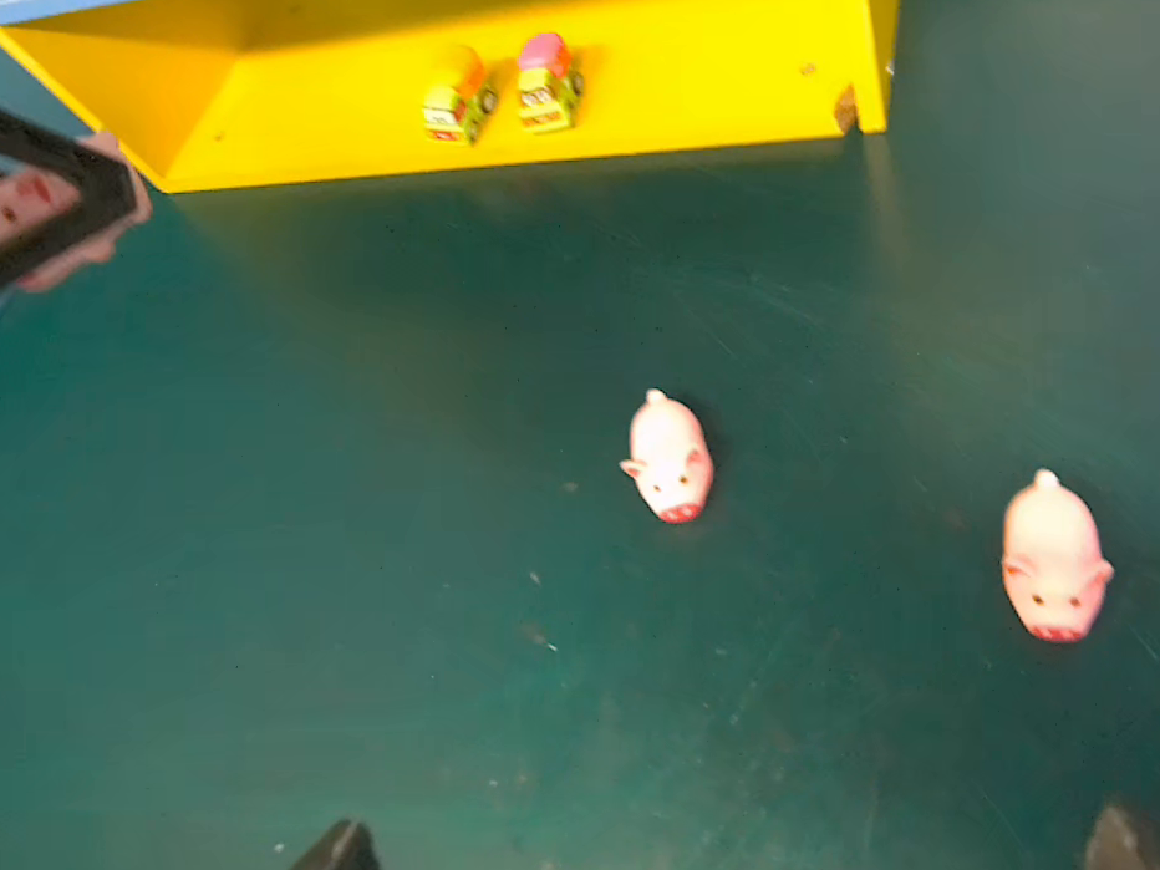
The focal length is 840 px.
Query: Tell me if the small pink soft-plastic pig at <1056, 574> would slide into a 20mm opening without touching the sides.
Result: Nope.
